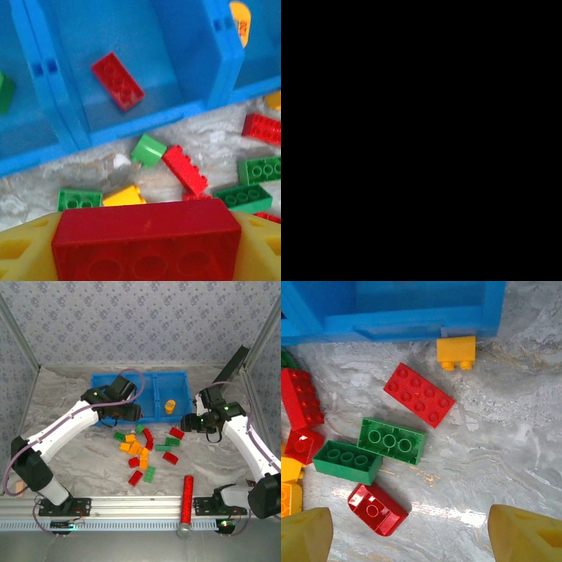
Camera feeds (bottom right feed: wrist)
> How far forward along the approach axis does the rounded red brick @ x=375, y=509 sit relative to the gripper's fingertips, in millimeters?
Roughly 120 millimeters.
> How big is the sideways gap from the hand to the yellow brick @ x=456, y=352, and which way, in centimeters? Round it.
Best guess: 4 centimeters right.
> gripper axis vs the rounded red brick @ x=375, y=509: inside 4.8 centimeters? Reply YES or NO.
NO
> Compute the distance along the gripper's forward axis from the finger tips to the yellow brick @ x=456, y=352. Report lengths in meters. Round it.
0.14 meters more.
